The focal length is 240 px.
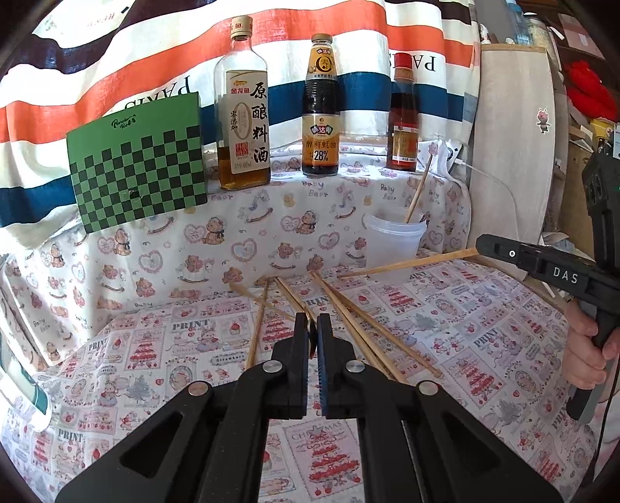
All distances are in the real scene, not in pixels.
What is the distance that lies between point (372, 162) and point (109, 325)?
572mm

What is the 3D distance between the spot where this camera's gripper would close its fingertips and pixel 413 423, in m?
0.08

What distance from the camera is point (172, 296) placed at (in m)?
0.30

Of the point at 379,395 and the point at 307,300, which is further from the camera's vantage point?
the point at 307,300

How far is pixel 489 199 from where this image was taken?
1.302ft

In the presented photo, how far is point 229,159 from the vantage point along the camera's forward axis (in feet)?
0.90

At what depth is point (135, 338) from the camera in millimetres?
246

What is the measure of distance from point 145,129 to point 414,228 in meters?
0.36

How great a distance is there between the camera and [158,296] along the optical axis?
0.29 meters

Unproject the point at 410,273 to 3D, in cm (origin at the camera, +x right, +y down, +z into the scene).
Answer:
(17.5, 2.6, 38.1)

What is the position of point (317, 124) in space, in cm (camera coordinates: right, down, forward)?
(1.3, -20.2, 31.6)

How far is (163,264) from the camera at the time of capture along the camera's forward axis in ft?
0.91

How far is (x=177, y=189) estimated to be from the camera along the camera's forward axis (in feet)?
0.76

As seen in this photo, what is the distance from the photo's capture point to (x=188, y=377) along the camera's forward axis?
0.680 ft

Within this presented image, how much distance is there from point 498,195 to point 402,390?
511 mm

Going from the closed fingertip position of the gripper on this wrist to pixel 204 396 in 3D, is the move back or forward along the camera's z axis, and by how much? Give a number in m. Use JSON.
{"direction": "back", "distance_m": 0.072}

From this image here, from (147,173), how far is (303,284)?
10.50 inches

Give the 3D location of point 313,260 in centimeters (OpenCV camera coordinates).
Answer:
(0.8, 0.4, 38.2)

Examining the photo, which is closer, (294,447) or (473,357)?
(294,447)

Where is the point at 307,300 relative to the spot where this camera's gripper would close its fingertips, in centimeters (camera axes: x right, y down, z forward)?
(-0.2, 2.4, 20.0)

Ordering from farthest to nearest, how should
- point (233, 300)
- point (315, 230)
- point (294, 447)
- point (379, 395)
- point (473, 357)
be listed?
point (315, 230) > point (233, 300) > point (473, 357) > point (294, 447) > point (379, 395)

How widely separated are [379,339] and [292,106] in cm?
36.1

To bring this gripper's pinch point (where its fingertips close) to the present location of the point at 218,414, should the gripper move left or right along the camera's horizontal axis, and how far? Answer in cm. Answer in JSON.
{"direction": "left", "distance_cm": 2.8}

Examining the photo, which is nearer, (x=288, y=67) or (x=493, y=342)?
(x=493, y=342)

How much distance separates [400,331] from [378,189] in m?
0.22

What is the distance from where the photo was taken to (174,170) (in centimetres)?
22.0

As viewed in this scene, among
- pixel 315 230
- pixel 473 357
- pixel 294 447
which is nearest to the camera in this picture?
pixel 294 447
